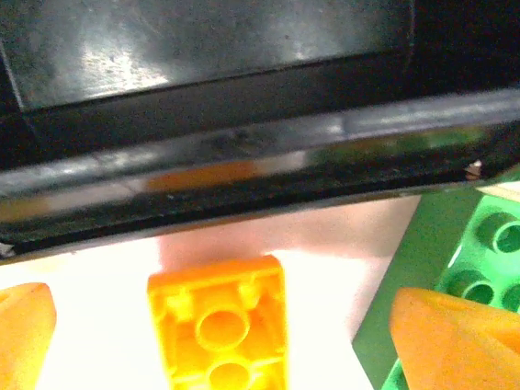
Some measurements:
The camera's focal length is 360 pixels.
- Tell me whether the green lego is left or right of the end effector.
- right
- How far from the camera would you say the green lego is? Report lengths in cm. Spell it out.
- nine centimetres
